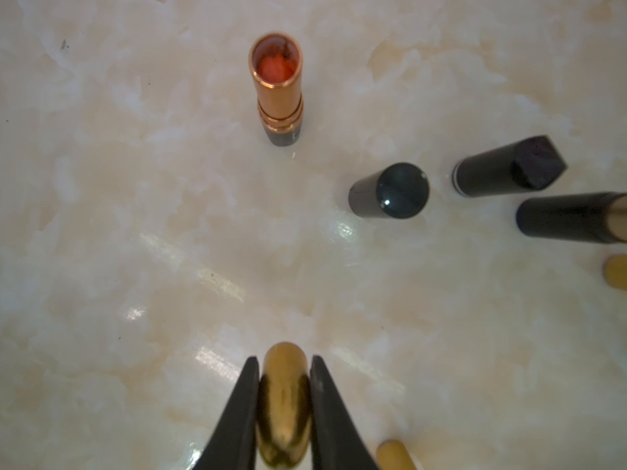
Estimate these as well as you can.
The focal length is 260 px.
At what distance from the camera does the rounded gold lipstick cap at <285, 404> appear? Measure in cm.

Estimated at 7.6 centimeters.

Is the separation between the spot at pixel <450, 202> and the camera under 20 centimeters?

yes

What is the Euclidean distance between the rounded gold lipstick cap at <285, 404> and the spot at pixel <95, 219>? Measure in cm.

approx 13.8 centimeters

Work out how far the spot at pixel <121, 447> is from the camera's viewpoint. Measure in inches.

Depth: 5.6 inches.

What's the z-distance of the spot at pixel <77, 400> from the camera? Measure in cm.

It's about 13.9 centimeters away.

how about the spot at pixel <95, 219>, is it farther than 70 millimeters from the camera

yes

